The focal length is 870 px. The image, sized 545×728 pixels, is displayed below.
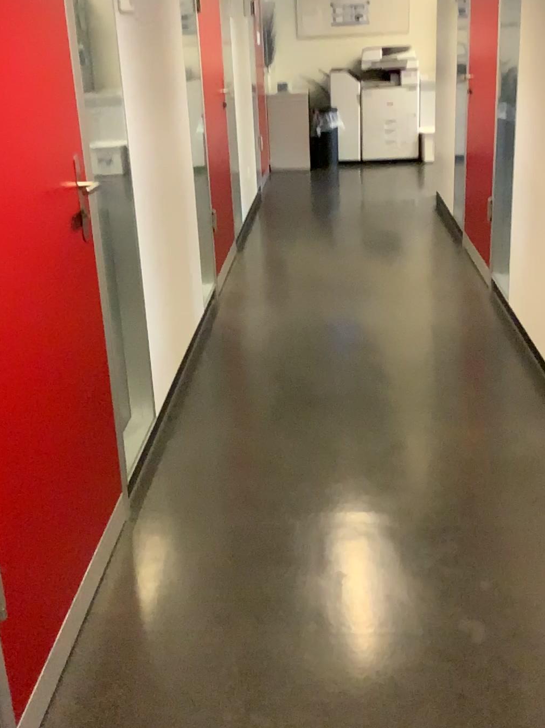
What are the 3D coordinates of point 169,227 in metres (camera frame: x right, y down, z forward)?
(-0.42, -0.55, 3.47)

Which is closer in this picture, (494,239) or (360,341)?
(360,341)

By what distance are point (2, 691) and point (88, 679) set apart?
365 millimetres

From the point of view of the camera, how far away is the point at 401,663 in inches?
81.5

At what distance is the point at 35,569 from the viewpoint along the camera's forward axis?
1930 mm

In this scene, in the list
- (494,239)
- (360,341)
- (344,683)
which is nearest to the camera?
(344,683)

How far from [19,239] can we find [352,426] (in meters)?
1.69

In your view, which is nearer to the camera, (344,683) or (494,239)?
(344,683)

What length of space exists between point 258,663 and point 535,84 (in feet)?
8.43

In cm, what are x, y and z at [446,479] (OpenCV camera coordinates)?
(56, 37, 283)

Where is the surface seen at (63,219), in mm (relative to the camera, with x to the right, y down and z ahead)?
(-527, -365, 2155)

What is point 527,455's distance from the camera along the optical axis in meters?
2.94

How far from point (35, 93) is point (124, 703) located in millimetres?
1391

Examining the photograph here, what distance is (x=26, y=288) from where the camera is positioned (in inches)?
74.6

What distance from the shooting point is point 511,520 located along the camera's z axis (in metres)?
2.59

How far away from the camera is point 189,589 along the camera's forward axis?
2.36m

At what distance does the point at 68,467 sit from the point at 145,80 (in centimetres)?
158

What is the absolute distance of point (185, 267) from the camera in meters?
3.94

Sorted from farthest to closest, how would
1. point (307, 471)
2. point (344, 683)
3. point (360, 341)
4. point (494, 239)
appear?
point (494, 239)
point (360, 341)
point (307, 471)
point (344, 683)

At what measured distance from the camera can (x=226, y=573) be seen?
2426mm

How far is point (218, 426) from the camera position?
3290 mm

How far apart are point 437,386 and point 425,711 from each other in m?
1.74

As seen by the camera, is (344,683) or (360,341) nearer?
(344,683)
